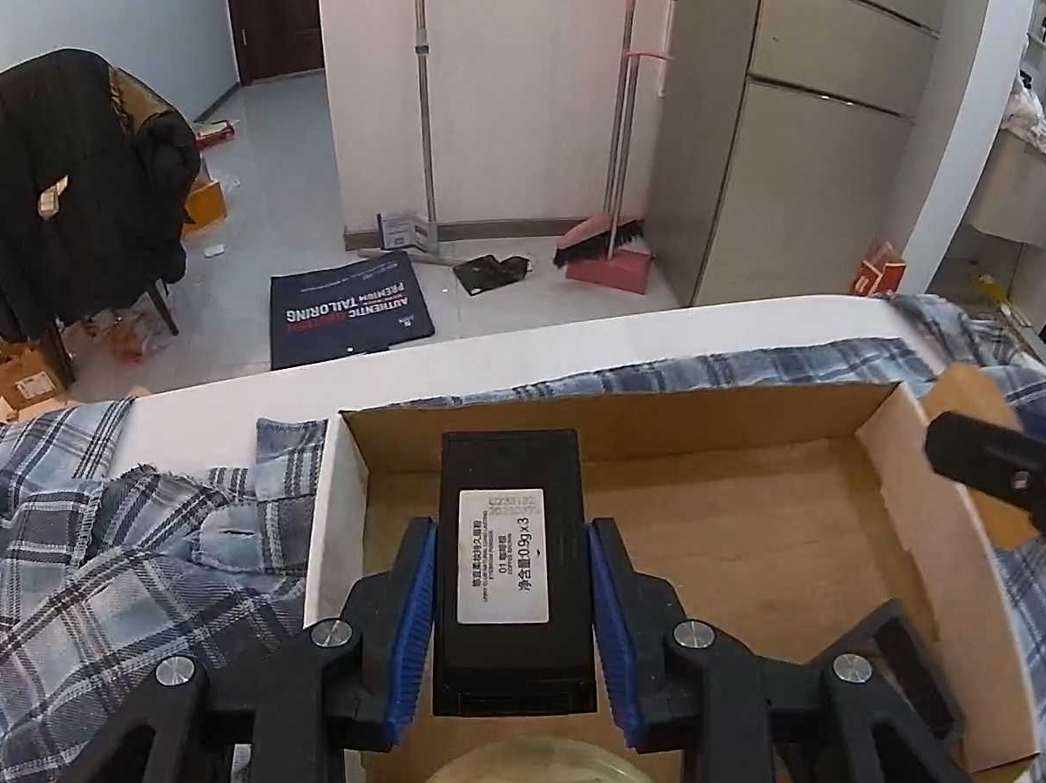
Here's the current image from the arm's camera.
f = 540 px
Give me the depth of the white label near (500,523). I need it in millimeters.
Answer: About 114 mm from the camera.
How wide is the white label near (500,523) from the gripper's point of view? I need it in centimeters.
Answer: It's about 1.8 cm across.
